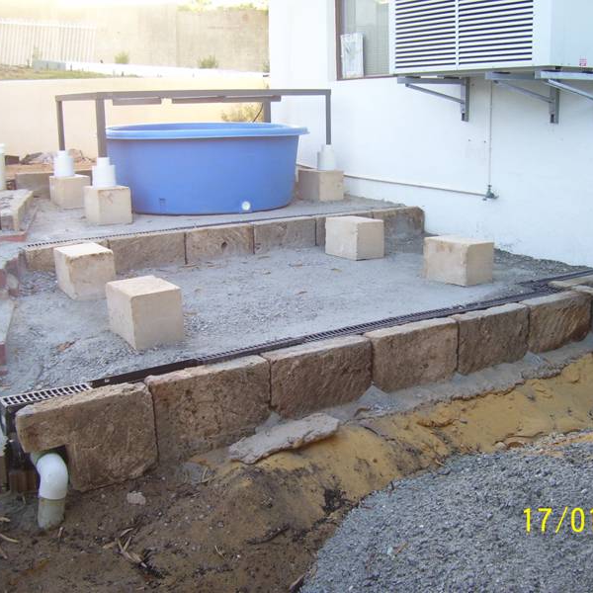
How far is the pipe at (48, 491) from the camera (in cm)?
276.0
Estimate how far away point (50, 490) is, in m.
2.706
